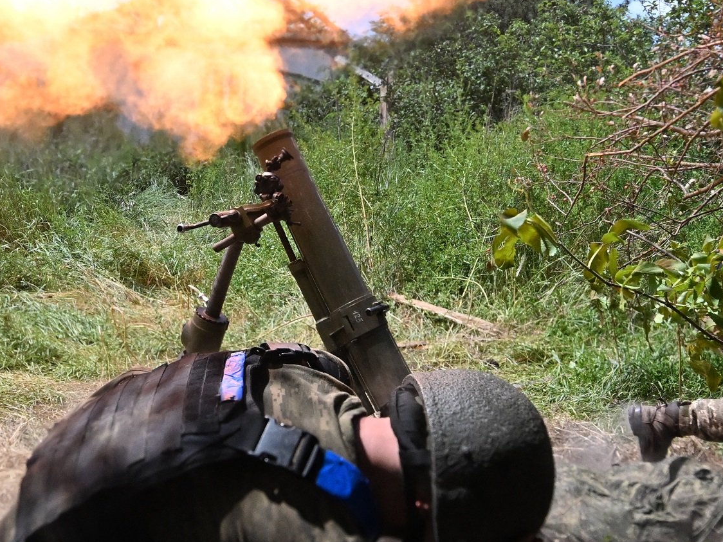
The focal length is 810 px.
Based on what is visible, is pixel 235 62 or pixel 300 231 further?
pixel 235 62

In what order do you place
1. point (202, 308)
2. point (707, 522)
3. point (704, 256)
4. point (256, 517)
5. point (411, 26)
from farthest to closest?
point (411, 26)
point (707, 522)
point (202, 308)
point (704, 256)
point (256, 517)

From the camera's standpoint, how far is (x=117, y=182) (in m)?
9.71

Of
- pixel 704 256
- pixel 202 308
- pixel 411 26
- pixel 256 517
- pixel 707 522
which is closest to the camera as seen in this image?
pixel 256 517

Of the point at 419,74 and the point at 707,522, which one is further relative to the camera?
the point at 419,74

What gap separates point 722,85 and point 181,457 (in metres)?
1.19

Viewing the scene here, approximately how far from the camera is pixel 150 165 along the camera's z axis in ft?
33.5

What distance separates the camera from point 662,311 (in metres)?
1.98

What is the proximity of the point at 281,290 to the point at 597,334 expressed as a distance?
2534 millimetres

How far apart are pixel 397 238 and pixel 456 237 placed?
0.49 metres

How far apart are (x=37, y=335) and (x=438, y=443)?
4733mm

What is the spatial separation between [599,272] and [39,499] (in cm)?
133

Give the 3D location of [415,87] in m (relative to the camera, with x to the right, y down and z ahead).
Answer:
(0.79, -2.68, 11.61)

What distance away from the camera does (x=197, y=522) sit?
1.66m

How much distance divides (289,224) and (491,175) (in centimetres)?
405

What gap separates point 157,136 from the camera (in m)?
10.1

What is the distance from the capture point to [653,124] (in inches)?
97.0

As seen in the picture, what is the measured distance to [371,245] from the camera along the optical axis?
6.87m

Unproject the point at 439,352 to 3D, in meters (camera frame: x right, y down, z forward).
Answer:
(0.53, 0.55, 5.69)

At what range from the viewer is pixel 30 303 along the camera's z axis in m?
6.36

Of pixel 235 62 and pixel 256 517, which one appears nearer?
pixel 256 517

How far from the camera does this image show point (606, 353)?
533 cm

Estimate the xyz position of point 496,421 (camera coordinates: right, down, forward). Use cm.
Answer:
(27, 30, 167)
